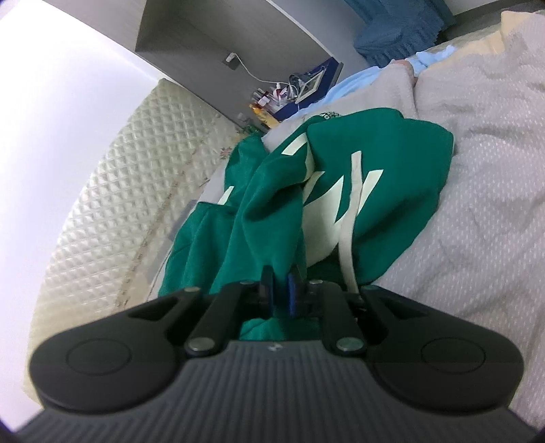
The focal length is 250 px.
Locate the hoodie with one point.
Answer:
(392, 191)

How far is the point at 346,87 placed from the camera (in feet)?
1.947

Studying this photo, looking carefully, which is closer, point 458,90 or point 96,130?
point 458,90

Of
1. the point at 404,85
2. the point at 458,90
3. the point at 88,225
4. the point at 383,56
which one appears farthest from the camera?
the point at 383,56

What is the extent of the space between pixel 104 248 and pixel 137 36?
0.996 metres

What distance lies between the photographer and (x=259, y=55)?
4.002ft

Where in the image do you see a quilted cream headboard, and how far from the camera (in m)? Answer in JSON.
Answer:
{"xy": [112, 204], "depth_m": 0.895}

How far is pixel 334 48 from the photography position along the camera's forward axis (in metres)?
1.118

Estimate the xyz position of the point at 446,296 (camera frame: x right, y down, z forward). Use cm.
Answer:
(12.4, 6.0, 14.5)

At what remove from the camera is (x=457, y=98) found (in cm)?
24.2

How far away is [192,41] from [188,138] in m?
0.681

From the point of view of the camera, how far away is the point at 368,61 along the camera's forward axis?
116.2cm

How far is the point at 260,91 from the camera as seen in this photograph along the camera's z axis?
1.395 metres

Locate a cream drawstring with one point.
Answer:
[346, 245]

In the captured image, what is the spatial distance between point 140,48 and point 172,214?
0.952m

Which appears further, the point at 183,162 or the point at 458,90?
the point at 183,162

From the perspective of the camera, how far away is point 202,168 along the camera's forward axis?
1.116 metres

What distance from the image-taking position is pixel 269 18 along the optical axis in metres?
0.976

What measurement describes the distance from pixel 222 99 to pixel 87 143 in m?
0.767

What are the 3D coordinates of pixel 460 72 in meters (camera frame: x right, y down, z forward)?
(0.267, -0.206, 0.247)

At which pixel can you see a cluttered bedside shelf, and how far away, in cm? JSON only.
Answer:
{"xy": [290, 95], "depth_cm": 119.6}
